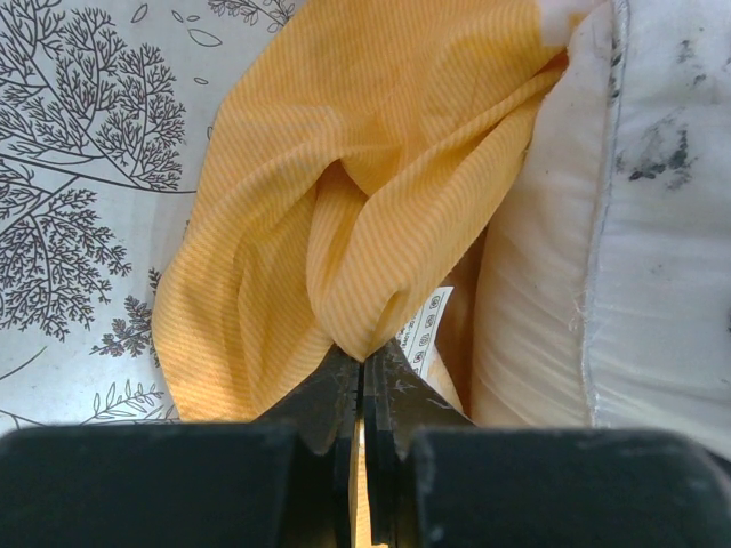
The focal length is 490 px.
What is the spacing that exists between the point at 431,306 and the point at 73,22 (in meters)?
0.138

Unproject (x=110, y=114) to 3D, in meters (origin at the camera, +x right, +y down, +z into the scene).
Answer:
(-0.080, -0.050, 0.154)

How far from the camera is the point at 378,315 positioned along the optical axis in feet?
0.383

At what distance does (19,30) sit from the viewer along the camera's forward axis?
0.136 m

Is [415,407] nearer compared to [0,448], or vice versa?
[0,448]

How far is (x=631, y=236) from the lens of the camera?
0.452 feet

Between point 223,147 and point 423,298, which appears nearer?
point 423,298

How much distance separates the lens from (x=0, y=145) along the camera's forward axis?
13.8 cm

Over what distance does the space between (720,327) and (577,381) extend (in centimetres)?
4.7

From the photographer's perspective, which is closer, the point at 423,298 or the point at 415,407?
the point at 415,407

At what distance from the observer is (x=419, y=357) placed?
174mm

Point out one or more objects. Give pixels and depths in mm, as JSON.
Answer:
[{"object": "white pillow", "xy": [667, 263], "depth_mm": 134}]

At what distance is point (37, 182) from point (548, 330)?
168 mm

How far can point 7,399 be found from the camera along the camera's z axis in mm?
151

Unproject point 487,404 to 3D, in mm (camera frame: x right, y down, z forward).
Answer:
(52, 55, 206)

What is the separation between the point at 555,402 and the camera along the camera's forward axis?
0.568 feet

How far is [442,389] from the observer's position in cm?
19.9

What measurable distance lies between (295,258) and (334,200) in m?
0.024
